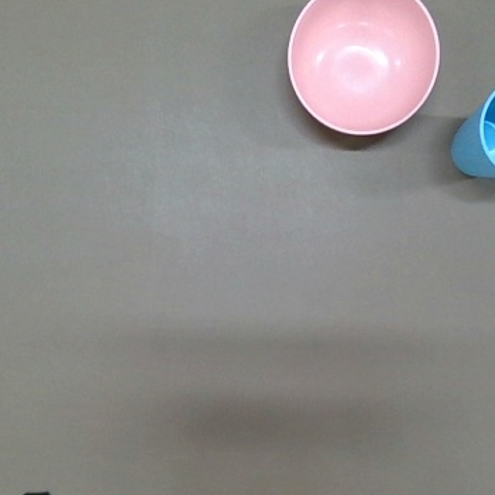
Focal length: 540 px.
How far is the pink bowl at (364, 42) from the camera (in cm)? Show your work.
True span ≈ 13.6 cm
Edges: (288, 57), (439, 57)
Apparent span = 439 - 288 = 151 px
Distance from the camera = focal length · true span / apparent span = 540 · 13.6 / 151 = 48.6 cm
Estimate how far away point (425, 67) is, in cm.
48.8
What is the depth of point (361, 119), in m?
0.514
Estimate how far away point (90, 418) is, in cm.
58.1
